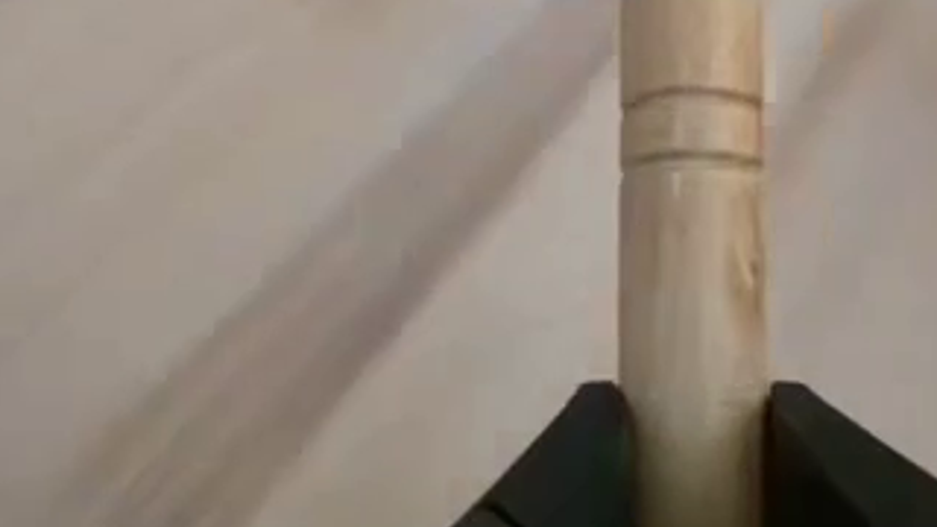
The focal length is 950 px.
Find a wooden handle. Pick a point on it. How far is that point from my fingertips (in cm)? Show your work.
Where the fingertips would meet: at (684, 421), depth: about 10.9 cm
Wooden handle: at (695, 382), depth: about 10.3 cm
Forward = object depth - fingertip depth = 10.3 - 10.9 = -0.6 cm
Right of the fingertips: about 0.1 cm
Down from the fingertips: about -0.5 cm
Straight-line distance = sqrt(forward^2 + right^2 + down^2) = sqrt((-0.6)^2 + 0.1^2 + (-0.5)^2) = 0.8 cm
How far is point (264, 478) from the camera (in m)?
0.157
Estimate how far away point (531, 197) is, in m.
0.195
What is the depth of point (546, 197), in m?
0.196
